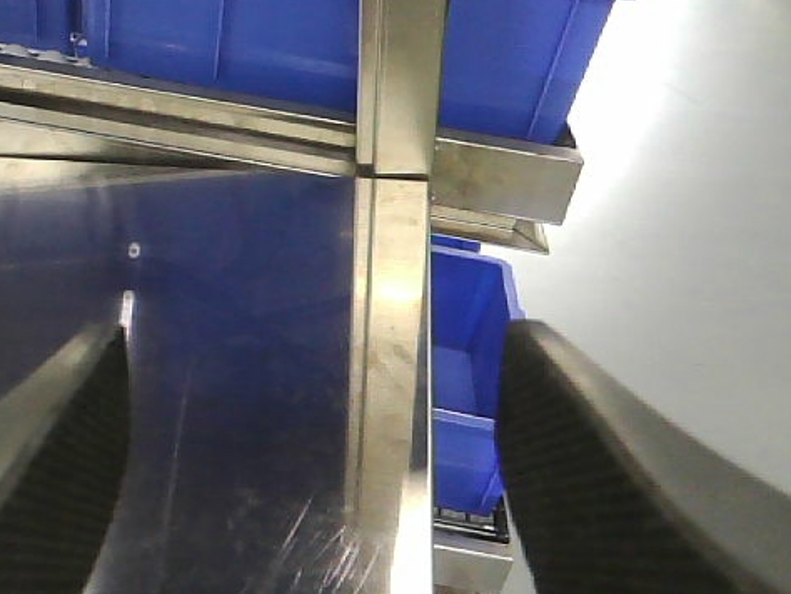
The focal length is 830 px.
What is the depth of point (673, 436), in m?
0.088
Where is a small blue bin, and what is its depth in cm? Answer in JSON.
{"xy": [474, 299], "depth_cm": 136.9}
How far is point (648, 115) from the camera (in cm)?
266.8
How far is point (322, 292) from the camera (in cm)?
55.1
